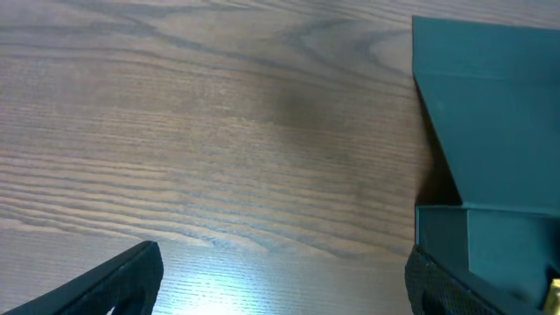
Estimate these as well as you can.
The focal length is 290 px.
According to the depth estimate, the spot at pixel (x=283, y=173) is 32.0 cm from the camera.
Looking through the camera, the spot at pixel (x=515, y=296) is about 30.7 cm away.
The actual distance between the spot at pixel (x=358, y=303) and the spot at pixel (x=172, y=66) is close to 33.8 cm.
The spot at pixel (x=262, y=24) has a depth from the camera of 35.0 cm.
